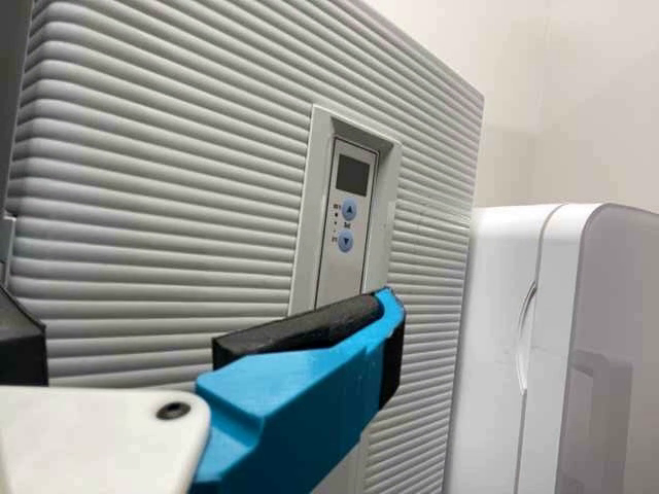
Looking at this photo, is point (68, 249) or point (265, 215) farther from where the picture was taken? Point (265, 215)
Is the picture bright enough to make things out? Yes, it's well lit.
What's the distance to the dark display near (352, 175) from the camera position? 26.0 cm
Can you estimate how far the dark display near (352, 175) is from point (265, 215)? 6.5 cm
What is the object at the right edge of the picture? It is a white appliance with smooth, rounded edges.
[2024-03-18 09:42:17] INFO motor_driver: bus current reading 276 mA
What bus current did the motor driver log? The motor driver logged a bus current of 276 mA.
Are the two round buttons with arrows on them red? No, they're blue.
